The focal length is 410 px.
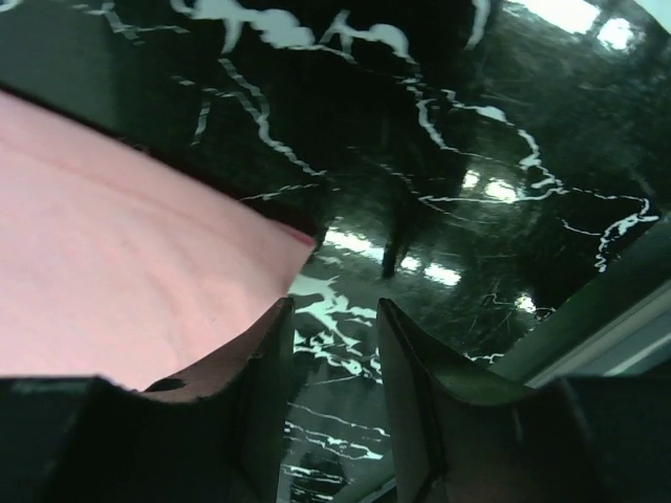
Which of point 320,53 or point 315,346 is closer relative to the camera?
point 320,53

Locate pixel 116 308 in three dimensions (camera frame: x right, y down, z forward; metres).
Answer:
(-0.105, 0.025, 0.193)

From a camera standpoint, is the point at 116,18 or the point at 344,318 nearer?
the point at 116,18

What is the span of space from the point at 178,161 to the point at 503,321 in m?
0.13

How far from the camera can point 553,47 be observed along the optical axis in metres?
0.10

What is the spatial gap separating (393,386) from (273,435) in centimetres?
3.4

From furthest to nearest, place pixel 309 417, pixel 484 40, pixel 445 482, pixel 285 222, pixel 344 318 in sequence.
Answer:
pixel 309 417 > pixel 344 318 > pixel 285 222 > pixel 484 40 > pixel 445 482

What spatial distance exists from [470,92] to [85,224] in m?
0.14

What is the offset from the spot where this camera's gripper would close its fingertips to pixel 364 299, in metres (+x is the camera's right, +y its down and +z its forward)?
(0.012, -0.002, 0.015)

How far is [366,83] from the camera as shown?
10.7 centimetres

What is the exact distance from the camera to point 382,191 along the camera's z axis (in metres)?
0.13

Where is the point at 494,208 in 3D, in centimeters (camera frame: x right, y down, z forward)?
(4.8, -1.5, 12.7)

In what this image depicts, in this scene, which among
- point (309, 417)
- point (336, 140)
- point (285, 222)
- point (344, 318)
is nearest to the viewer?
point (336, 140)

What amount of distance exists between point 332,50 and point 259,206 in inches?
2.25

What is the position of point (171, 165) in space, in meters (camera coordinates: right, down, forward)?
(-0.055, -0.030, 0.133)

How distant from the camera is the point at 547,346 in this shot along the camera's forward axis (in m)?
0.19

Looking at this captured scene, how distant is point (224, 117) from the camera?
11.9cm

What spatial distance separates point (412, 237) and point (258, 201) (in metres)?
0.05

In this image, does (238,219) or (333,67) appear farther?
(238,219)

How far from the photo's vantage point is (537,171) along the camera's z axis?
11.7cm

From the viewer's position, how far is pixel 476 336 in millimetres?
170

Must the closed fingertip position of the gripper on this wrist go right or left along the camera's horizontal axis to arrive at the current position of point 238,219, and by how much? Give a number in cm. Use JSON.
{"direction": "left", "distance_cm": 3.4}

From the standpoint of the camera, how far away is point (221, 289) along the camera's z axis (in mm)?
172

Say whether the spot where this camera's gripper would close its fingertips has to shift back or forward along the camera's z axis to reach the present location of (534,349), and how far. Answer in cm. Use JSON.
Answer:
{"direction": "forward", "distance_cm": 4.1}

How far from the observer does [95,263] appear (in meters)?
0.17

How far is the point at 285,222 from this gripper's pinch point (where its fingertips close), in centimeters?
3.6

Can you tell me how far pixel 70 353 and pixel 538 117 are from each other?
25.5 cm
